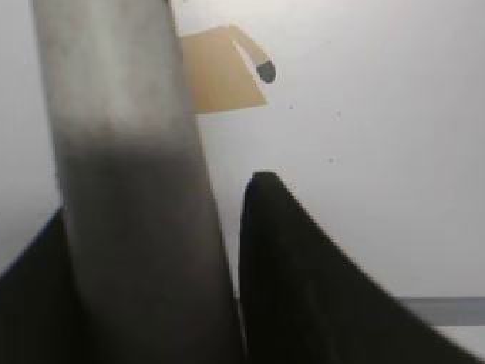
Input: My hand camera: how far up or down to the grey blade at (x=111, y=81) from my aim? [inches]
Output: 1.5 inches up
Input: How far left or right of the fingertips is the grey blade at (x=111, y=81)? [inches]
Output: 0.3 inches to the left
